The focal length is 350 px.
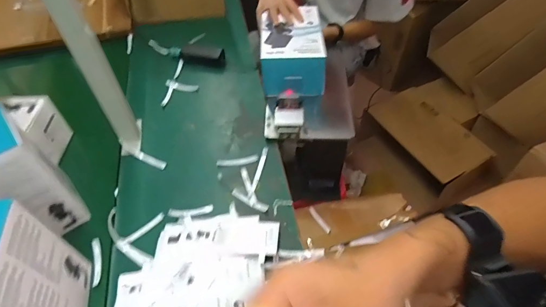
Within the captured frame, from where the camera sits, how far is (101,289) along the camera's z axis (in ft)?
2.023

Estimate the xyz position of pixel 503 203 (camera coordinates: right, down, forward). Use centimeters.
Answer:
(20.3, 4.4, 29.7)

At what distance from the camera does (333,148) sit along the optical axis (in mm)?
962

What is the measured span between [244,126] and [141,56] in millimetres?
409

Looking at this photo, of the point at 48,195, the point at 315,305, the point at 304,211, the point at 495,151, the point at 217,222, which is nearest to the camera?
the point at 315,305

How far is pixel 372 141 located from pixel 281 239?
3.793 ft

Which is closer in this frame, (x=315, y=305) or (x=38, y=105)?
(x=315, y=305)

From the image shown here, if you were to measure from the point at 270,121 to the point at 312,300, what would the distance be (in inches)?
25.69

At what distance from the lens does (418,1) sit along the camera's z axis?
1659 millimetres

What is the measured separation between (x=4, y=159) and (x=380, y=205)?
2.494 ft

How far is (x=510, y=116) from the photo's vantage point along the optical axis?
141.3 cm

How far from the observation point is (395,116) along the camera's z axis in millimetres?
1613

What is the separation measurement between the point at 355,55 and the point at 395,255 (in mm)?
1177

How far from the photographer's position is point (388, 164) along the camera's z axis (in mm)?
1629

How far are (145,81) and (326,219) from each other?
0.604 m

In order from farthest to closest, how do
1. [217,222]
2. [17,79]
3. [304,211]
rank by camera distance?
[17,79], [304,211], [217,222]

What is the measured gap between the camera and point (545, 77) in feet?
4.259

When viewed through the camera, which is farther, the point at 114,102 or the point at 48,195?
the point at 114,102

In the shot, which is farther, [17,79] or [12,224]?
[17,79]

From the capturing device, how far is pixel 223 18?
3.756 feet

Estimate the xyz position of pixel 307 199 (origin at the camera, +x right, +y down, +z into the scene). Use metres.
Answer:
(0.101, 0.135, 1.008)

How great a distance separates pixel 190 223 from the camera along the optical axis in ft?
2.202

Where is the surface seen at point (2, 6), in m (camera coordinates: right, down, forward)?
(-0.881, -0.477, 1.174)
